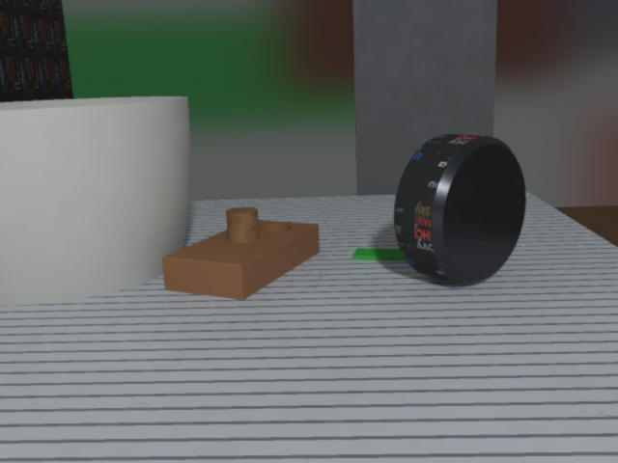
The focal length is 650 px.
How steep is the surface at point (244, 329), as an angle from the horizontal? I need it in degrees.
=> 0
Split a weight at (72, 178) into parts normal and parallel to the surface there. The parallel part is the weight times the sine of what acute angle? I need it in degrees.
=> 86
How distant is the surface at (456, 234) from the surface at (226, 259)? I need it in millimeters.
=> 129
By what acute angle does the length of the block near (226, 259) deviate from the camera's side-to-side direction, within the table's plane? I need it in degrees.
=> 65
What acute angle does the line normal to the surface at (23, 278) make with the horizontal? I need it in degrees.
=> 12
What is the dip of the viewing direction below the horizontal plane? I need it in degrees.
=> 14
